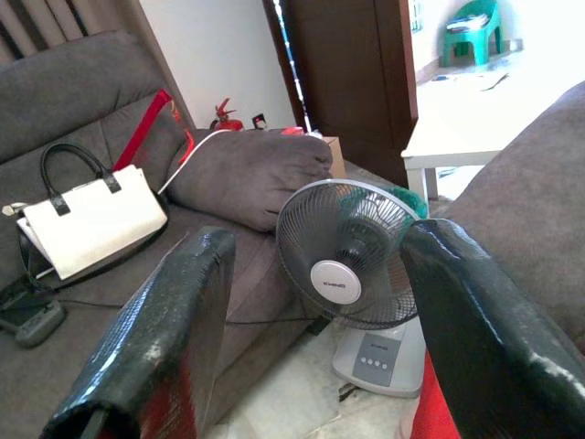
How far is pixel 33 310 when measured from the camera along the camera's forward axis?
0.753m

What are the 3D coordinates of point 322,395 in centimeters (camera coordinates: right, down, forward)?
(6.9, 47.0, 96.5)

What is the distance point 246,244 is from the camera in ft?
2.833

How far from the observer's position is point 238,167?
926mm

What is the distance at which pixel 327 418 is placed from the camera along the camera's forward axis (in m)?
0.912

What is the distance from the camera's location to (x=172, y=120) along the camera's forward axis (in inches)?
45.03

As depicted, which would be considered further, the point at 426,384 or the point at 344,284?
the point at 344,284

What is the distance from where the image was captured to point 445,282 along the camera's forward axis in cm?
7.7

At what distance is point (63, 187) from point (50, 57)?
0.372 metres

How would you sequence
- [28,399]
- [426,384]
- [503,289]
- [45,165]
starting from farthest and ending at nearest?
[45,165]
[28,399]
[426,384]
[503,289]

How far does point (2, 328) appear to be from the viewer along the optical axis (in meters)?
0.771

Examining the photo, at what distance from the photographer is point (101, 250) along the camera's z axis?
90.7cm

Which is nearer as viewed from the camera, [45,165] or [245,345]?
[245,345]

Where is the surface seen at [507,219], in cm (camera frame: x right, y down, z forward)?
(27.3, 0.5, 47.4)

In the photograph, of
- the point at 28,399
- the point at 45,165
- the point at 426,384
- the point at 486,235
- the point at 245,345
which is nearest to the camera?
the point at 486,235

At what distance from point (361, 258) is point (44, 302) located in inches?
25.96

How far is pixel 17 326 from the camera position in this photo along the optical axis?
0.727 m

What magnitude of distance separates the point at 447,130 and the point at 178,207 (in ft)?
3.035

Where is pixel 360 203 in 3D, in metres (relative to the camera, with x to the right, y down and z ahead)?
(0.118, -0.023, 0.675)

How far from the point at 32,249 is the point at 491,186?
101.0 centimetres

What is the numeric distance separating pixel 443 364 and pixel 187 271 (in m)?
0.059

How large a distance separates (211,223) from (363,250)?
1.387 ft

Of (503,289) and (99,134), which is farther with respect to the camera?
(99,134)
